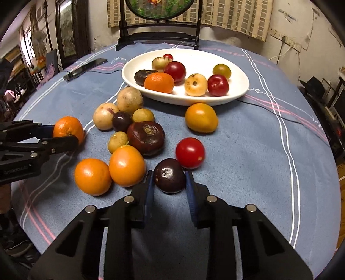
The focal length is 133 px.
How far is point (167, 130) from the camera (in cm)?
16.8
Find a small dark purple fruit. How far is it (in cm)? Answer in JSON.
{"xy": [170, 175], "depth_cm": 10.9}
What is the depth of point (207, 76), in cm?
25.6
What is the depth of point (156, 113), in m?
0.189
